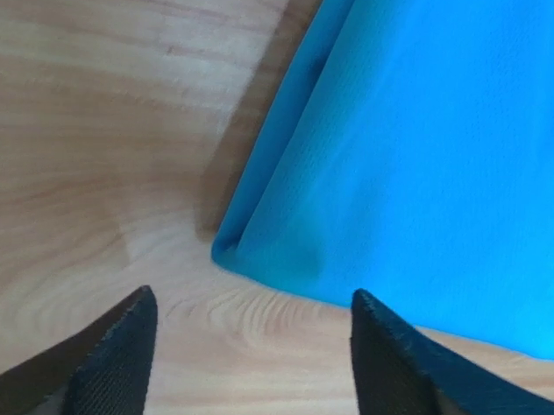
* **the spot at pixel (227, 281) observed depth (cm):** 17.6
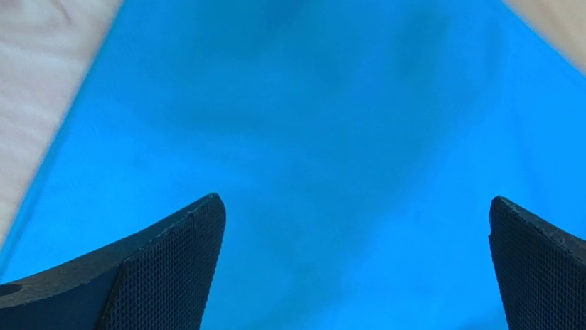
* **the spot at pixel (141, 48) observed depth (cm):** 18.7
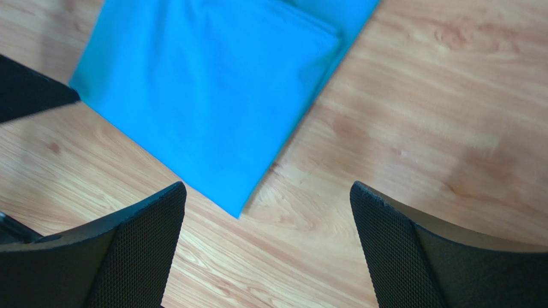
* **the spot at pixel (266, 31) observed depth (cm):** 23.7
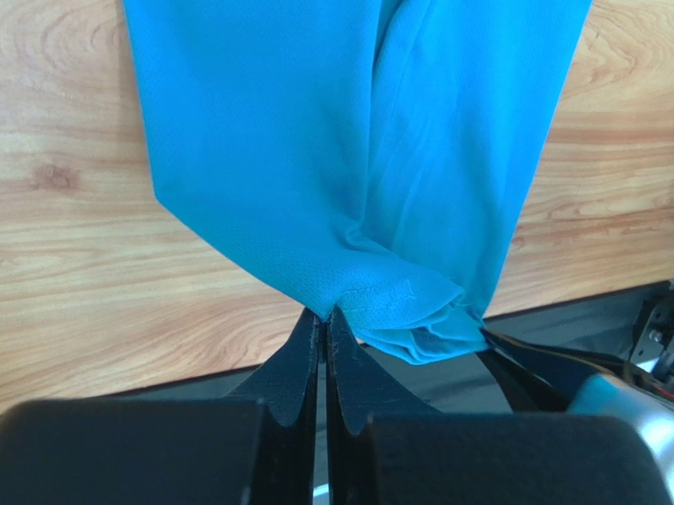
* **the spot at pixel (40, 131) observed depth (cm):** 16.9
